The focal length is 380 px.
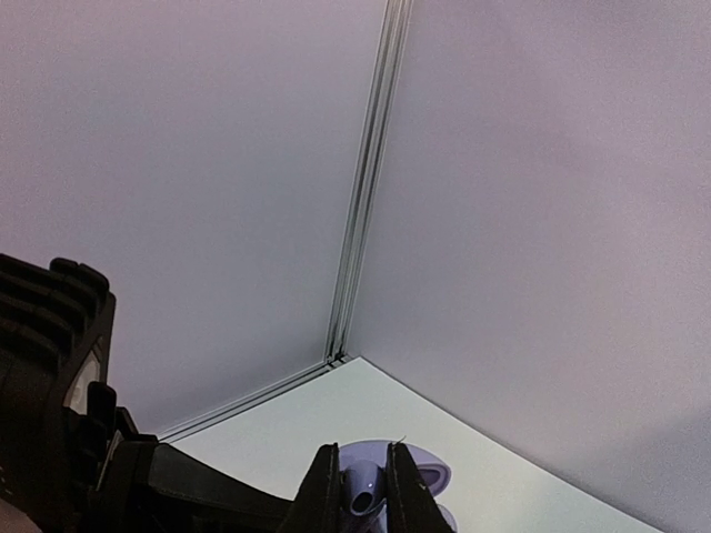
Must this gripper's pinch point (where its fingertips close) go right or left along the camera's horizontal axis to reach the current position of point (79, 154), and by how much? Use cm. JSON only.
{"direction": "left", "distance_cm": 30.8}

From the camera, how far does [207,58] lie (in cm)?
39.6

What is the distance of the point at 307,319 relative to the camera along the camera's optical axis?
0.735 meters

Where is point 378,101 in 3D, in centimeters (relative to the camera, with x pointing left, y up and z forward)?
(-3.7, 29.1, 63.1)

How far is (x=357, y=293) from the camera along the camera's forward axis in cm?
77.3

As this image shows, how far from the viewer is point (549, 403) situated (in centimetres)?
53.0

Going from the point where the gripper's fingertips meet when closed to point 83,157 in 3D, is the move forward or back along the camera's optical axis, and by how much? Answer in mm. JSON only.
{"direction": "forward", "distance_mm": 240}

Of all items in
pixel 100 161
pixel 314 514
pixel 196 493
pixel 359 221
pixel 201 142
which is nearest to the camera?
pixel 314 514

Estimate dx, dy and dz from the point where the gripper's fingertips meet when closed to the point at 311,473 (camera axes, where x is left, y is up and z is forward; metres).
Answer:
(0.011, 0.006, -0.017)

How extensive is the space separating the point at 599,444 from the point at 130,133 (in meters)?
0.792

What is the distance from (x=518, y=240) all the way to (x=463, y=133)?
187 millimetres

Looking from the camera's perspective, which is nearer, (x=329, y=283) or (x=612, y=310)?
(x=612, y=310)

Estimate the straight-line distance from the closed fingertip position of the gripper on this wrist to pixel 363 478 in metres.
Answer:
0.005

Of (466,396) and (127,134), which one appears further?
(466,396)

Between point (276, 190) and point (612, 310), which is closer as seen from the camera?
point (612, 310)

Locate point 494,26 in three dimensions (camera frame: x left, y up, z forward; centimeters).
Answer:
(-21.2, 36.9, 47.7)

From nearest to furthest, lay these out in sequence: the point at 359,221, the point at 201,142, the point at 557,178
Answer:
the point at 201,142
the point at 557,178
the point at 359,221

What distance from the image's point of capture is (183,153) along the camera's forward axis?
43.0 cm

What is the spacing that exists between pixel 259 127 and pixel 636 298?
0.579 metres

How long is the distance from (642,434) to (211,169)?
2.432 feet

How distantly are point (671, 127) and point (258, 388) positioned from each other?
808 millimetres

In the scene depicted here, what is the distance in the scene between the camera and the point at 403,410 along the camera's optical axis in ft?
2.154

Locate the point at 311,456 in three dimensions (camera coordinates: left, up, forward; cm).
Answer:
(6.9, -29.1, 52.3)

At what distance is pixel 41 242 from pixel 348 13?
21.57 inches

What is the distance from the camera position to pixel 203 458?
1.554ft

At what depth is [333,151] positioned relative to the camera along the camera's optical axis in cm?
62.4

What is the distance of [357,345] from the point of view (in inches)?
31.53
